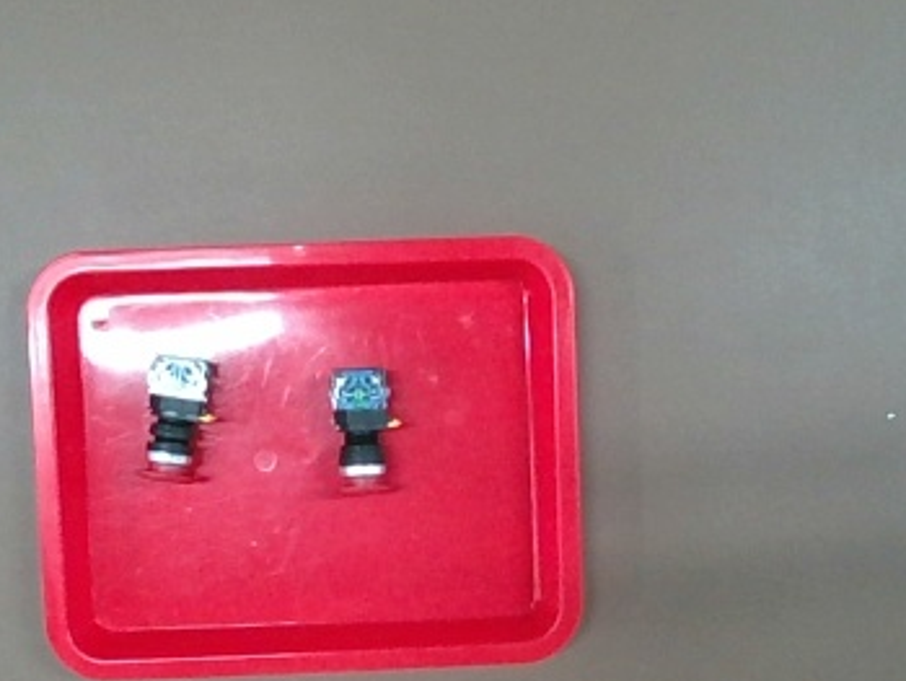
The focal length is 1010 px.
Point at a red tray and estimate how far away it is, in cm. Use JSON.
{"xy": [493, 560], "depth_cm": 65.2}
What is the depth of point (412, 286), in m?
0.641
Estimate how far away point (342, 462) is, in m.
0.615
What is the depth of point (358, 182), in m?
0.638
